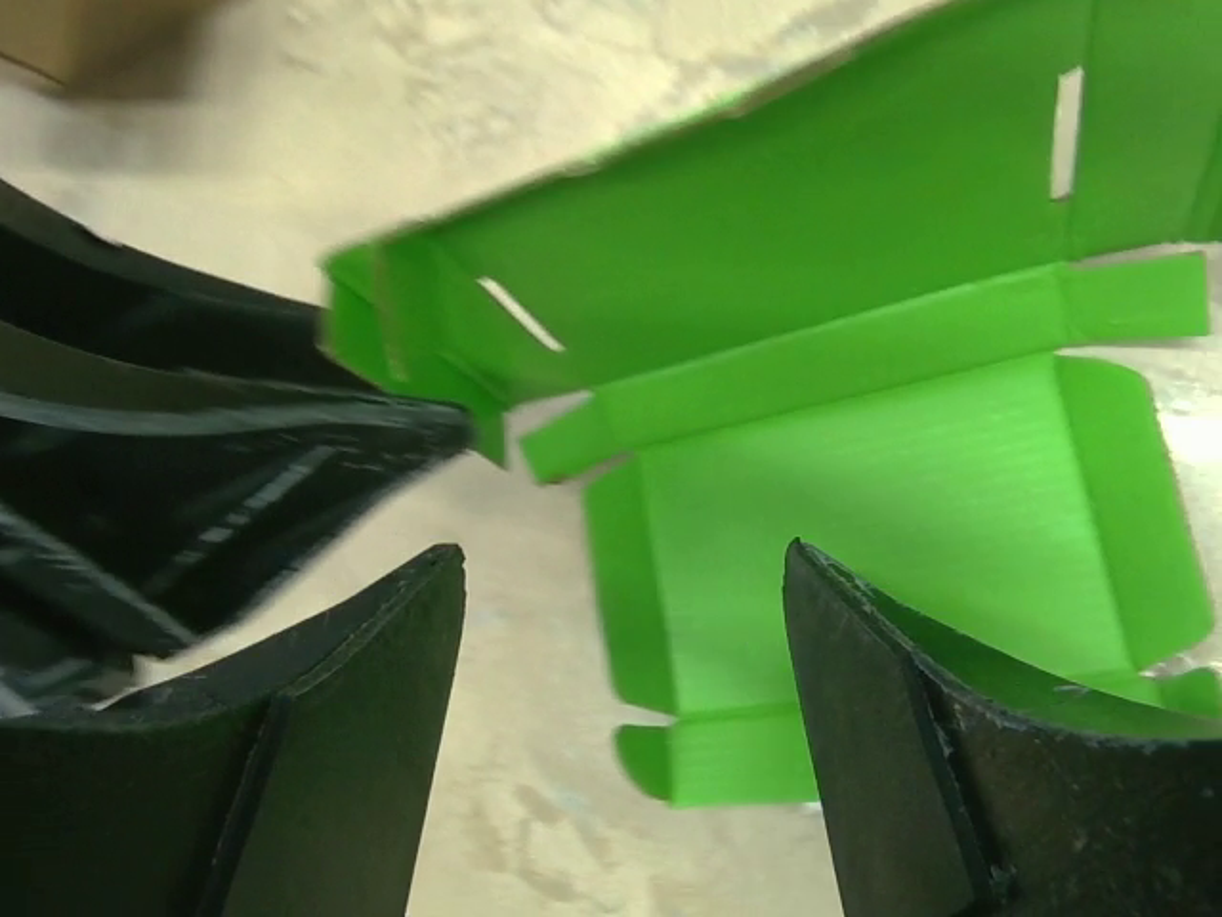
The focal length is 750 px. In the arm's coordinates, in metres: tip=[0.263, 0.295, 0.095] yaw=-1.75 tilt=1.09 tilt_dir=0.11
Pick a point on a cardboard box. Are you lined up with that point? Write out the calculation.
Cardboard box: pixel (62, 39)
Going straight down, the gripper lands at: (753, 565)
Gap right in the image ≈ -0.343 m
Gap up in the image ≈ 0.265 m
Image right, in the arm's axes = (cos(yaw), sin(yaw)) = (cos(-1.75), sin(-1.75)) = (-0.178, -0.984)
Image up, in the arm's axes = (-sin(yaw), cos(yaw)) = (0.984, -0.178)
Move = gap right × image right + gap up × image up = -0.343 × (-0.178, -0.984) + 0.265 × (0.984, -0.178) = (0.322, 0.290) m
Target = tip + move = (0.263, 0.295) + (0.322, 0.290) = (0.585, 0.585) m
Distance to move = √(0.322² + 0.290²) = 0.433 m
Lined up (within 0.02 m)? 0.433 ≥ 0.02, so no
